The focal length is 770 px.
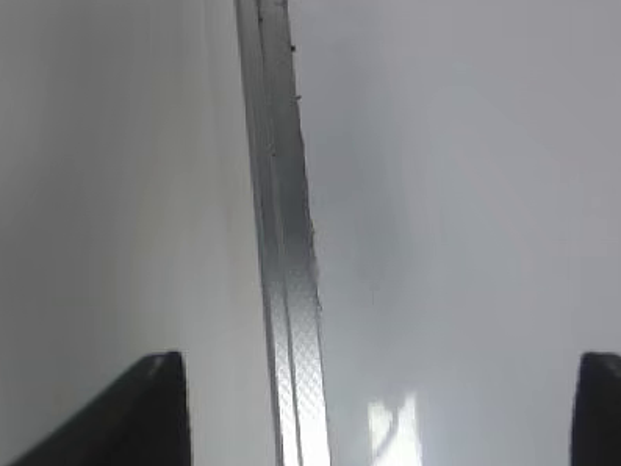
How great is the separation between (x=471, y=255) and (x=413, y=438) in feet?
0.231

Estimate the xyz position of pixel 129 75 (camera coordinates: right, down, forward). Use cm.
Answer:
(-6.6, -5.8, 28.6)

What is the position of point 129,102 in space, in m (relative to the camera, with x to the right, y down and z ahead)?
(-0.066, -0.048, 0.286)

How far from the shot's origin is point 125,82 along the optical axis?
11.25 inches

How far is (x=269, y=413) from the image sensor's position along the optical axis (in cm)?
28.4

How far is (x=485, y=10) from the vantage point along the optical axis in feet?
0.952

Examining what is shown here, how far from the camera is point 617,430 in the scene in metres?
0.098

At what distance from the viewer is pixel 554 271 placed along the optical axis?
288 millimetres

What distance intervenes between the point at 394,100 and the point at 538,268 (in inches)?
3.29

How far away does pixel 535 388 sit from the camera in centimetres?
28.6

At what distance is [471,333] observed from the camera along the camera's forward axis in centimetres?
28.6

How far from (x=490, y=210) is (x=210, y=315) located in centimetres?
11.1

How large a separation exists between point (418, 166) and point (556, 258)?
0.207 ft

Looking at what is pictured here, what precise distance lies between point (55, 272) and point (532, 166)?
180mm

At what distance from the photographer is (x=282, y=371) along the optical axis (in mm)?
283

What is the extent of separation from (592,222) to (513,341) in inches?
2.15

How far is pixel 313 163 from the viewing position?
0.286 meters

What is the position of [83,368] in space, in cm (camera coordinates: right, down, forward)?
(-8.1, 4.8, 28.2)
